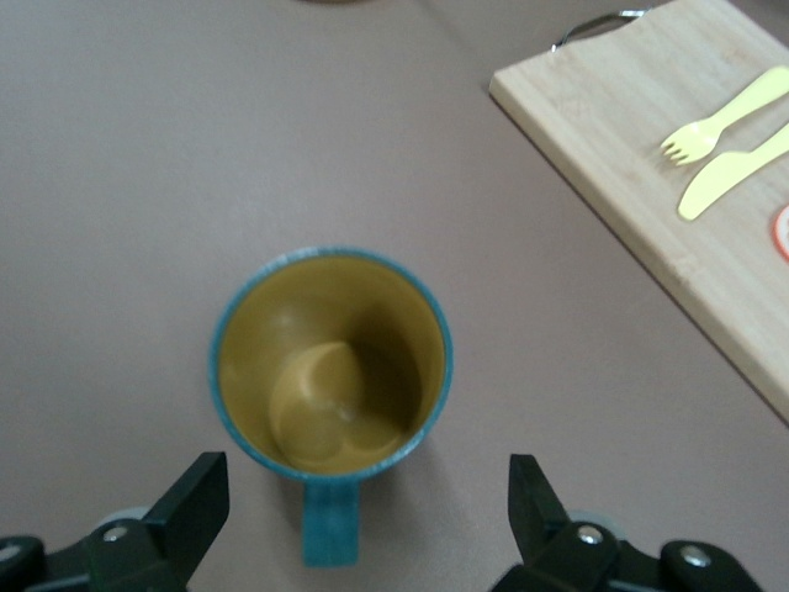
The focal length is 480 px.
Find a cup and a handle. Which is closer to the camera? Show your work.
Cup: at (329, 358), depth ≈ 26.0 cm
Handle: at (329, 524), depth ≈ 15.3 cm
Comparison: 15.3 < 26.0
Answer: handle
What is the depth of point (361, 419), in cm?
24.8
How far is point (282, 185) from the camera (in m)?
0.306
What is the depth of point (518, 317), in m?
0.281
